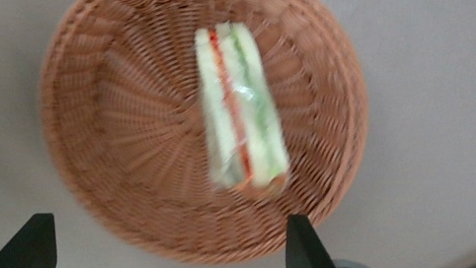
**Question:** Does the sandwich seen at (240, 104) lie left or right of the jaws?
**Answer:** Right.

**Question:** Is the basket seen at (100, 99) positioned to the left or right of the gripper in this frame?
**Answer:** Left.

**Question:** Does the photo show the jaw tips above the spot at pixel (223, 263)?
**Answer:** Yes.

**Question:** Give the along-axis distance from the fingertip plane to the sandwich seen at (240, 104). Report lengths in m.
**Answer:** Roughly 0.143 m.

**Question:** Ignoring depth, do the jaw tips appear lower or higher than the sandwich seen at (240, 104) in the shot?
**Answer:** Lower.

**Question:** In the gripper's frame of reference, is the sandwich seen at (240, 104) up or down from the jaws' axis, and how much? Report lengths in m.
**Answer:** 0.021 m up.

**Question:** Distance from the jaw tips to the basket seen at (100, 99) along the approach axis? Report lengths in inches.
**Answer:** Roughly 9.4 in.

